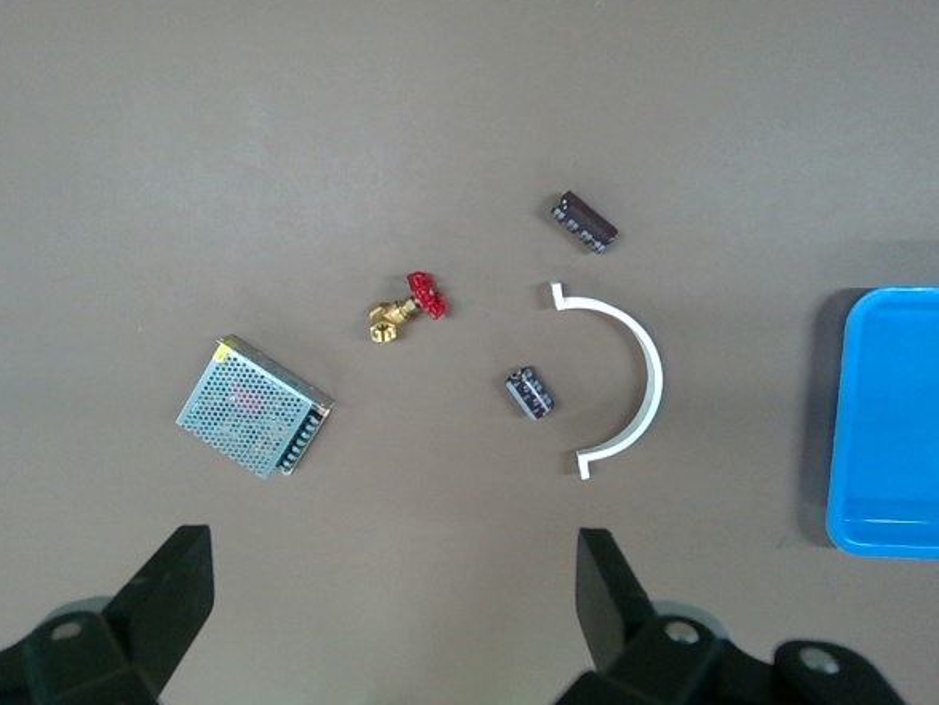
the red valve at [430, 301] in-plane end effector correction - right by 0.3 inches; up by 2.0 inches
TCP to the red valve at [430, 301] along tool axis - 16.9 inches
